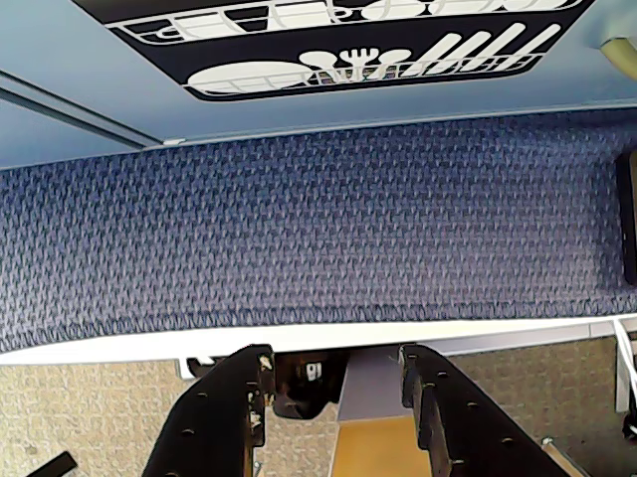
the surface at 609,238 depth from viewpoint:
15 inches.
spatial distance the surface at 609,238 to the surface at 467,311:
4 inches.
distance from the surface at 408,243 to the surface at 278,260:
3 inches.
